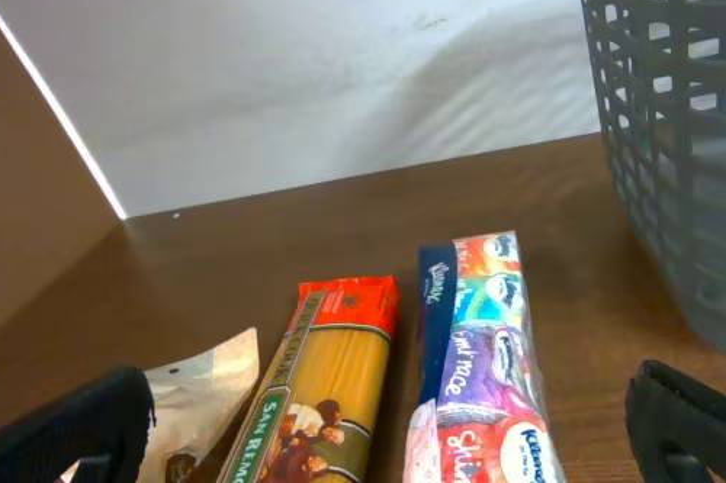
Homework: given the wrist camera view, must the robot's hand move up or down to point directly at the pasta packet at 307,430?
Down
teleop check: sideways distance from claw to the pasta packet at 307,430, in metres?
0.053 metres to the left
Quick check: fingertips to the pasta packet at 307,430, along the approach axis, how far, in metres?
0.115 metres
